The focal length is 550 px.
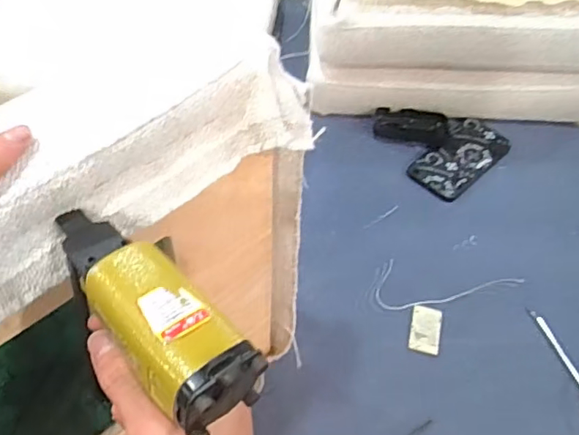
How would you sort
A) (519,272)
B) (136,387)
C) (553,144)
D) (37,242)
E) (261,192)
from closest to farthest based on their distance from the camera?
(136,387), (37,242), (261,192), (519,272), (553,144)

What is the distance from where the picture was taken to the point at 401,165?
86.7cm

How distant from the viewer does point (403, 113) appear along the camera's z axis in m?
0.928

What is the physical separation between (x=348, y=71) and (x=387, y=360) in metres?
0.431

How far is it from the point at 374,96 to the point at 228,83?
58.8cm

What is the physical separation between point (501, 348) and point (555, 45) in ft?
1.441

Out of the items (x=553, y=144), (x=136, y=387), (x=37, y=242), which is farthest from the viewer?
(x=553, y=144)

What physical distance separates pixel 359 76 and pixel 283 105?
52.6 cm

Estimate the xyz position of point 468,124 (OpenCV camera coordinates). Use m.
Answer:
(0.279, -0.146, 0.945)

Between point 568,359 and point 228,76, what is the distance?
57.8 cm

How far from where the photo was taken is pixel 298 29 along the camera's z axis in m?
1.055

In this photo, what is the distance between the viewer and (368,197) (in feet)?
2.711

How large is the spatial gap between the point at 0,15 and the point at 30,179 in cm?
79.8

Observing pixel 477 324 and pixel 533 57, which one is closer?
pixel 477 324

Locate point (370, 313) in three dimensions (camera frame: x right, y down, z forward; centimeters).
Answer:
(10.0, 12.4, 72.1)

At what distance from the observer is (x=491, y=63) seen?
873mm

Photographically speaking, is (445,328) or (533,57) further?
(533,57)

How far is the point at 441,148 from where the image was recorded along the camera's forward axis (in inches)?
35.15

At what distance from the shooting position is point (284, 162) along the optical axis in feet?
1.613

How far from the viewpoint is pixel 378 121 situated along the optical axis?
913mm

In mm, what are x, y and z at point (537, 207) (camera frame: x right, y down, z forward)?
(351, -11, 863)

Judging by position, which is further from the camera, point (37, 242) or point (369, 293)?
point (369, 293)

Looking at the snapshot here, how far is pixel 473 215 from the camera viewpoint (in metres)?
0.844
